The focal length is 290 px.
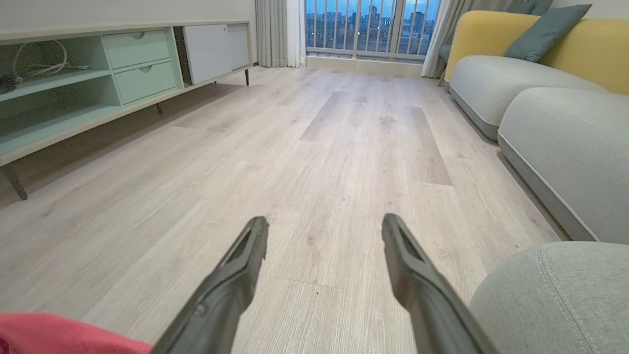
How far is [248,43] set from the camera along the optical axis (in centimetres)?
250.7

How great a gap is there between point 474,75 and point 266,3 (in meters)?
2.540

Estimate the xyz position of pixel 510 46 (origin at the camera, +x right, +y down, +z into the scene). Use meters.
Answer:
(1.630, -1.082, 2.332)

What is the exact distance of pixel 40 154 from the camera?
1356mm

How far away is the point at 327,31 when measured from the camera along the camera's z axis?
3.843 meters

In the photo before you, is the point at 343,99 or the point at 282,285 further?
the point at 343,99

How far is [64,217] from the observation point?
94.7 centimetres

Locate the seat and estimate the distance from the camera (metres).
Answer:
(589, 305), 0.278 metres

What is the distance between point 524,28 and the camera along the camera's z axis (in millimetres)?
2280

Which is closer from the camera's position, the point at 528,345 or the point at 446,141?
the point at 528,345

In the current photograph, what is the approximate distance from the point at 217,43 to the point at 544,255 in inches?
86.42

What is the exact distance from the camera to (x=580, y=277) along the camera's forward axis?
0.307 m

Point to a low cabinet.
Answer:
(67, 85)

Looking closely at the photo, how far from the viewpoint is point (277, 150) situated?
145.9cm

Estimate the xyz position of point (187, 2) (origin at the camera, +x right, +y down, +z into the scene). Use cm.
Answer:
(-96.8, -133.5, 220.7)

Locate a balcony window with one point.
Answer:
(374, 14)

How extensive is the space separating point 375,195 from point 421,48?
3381 millimetres

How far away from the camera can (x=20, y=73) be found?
3.746 feet

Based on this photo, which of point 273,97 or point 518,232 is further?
point 273,97

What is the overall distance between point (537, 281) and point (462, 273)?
1.596 feet
